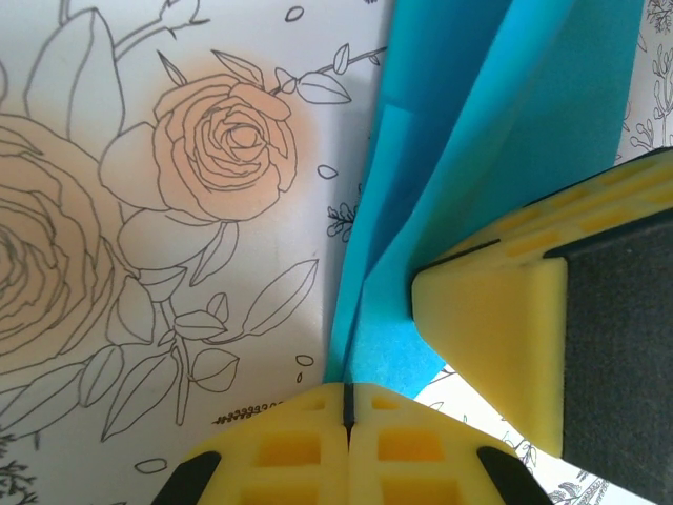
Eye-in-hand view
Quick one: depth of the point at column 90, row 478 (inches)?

2.8 in

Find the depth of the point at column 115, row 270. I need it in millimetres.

68 mm

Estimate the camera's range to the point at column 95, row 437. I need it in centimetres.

7.1 cm

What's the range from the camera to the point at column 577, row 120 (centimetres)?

12.0 cm

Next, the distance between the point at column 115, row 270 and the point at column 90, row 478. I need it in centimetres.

3.7 cm

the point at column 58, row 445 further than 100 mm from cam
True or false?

false

